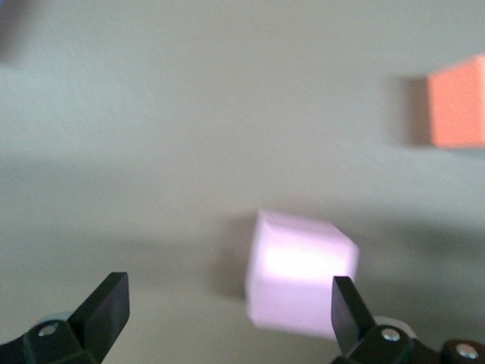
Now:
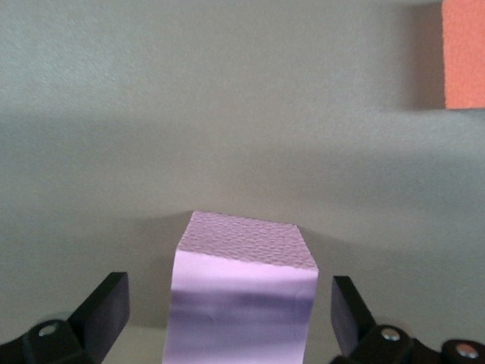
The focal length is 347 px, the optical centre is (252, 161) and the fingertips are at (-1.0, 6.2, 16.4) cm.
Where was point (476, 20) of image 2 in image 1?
[451, 93]
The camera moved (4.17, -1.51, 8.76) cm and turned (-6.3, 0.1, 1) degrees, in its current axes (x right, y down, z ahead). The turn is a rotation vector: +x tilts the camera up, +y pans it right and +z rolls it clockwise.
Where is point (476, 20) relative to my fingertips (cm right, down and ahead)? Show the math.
In image 1: (451, 93)
Lens distortion: small
Corrected for the turn = (451, 93) rotated by (6.3, -0.1, -1) degrees = (454, 49)
Shift in y = 49 - 20 = 29 px
Pixels from centre = 49 - 161 = -112 px
Depth = (focal length · move down - pixels from centre · move ahead) / shift = (347 · (-1.51) - (-112) · 8.76) / 29 = (-523.97 - (-981.12)) / 29 = 457.15 / 29 = 15.8 cm
Right of the camera = (x - centre x) · depth / focal length = (476 - 252) · 15.8 / 347 = 10.2 cm
Down from the camera = (y - centre y) · depth / focal length = (20 - 161) · 15.8 / 347 = -6.4 cm
From the fingertips = (right, down, depth) - fingertips = (10.2, -6.4, 15.8) - (-1.0, 6.2, 16.4) = (11.2, -12.6, -0.6) cm
Would the fingertips close on that exact spot? no
